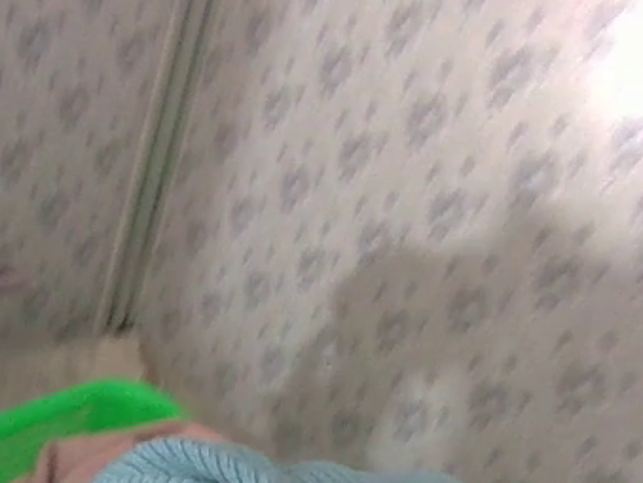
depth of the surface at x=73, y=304 about 94.3 centimetres
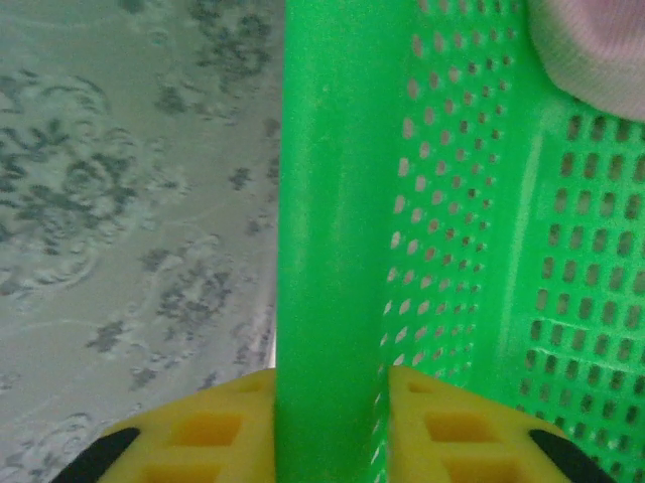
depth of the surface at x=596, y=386 about 15.3 centimetres
